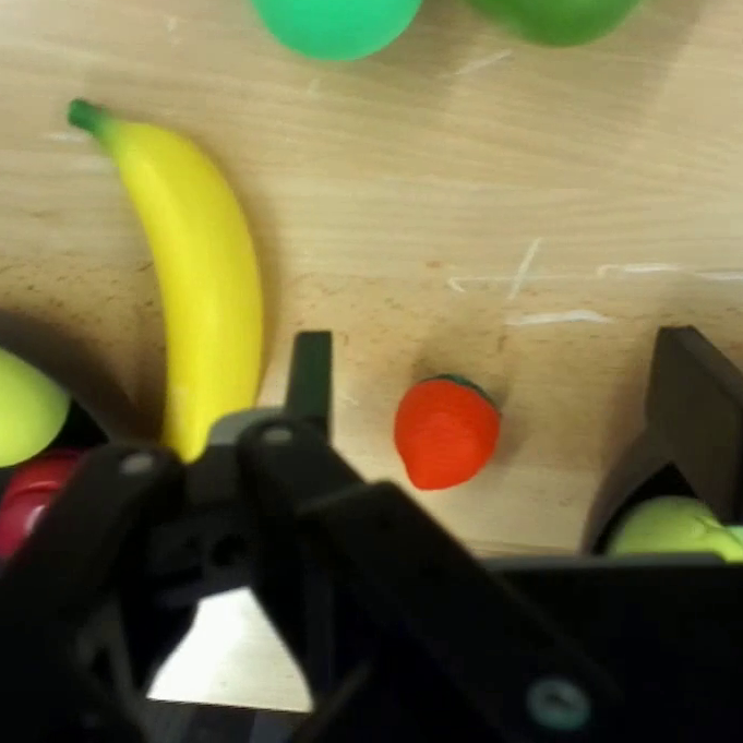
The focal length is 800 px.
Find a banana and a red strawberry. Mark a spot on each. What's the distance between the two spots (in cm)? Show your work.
Banana: at (206, 274), depth ≈ 30.7 cm
Red strawberry: at (445, 434), depth ≈ 32.2 cm
Offset across the image ≈ 11.2 cm
Depth offset = 32.2 - 30.7 = 1.5 cm
Total distance = sqrt(offset across the image^2 + depth offset^2) = sqrt(11.2^2 + 1.5^2) = 11.3 cm
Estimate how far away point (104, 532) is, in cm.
9.6
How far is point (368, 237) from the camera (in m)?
0.33
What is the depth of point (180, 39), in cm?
31.6
